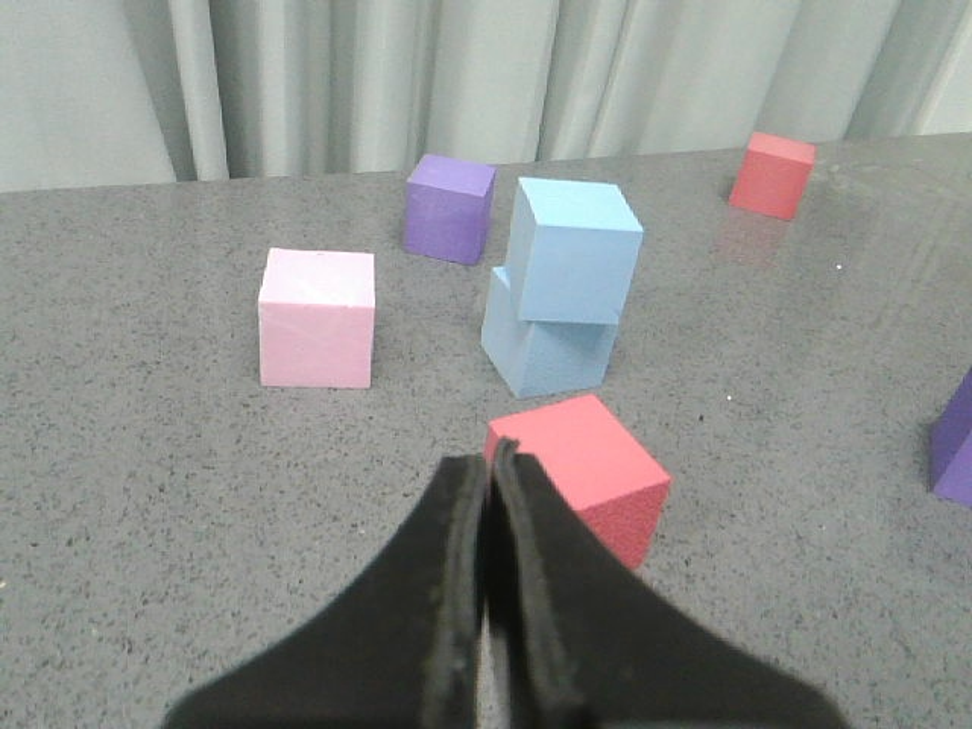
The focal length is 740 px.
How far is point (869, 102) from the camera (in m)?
1.007
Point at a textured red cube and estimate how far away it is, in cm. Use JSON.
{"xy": [778, 163], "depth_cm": 71.1}
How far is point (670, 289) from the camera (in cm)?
59.0
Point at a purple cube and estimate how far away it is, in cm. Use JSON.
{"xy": [450, 190], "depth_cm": 54.7}
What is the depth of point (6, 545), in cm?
32.5
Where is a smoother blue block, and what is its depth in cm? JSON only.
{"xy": [574, 231], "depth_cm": 38.5}
